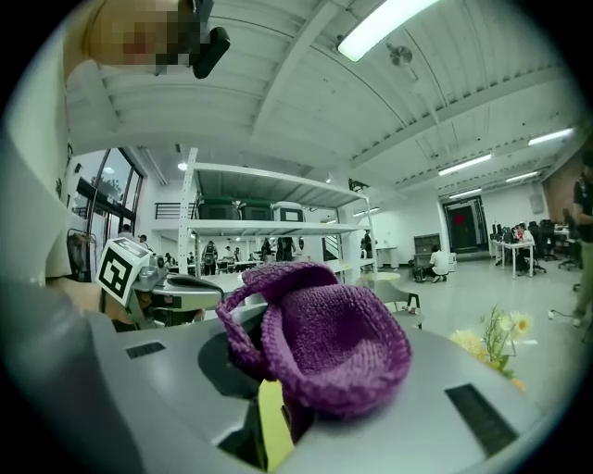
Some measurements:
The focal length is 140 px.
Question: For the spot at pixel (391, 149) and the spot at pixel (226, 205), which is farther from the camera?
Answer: spot at pixel (391, 149)

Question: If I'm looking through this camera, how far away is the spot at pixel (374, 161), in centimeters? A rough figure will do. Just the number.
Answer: 253

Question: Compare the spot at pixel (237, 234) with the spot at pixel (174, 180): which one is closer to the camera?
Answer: spot at pixel (237, 234)

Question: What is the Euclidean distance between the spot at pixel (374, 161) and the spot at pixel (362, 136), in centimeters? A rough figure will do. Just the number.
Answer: 88

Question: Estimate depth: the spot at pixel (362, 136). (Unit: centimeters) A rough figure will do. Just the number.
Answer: 186

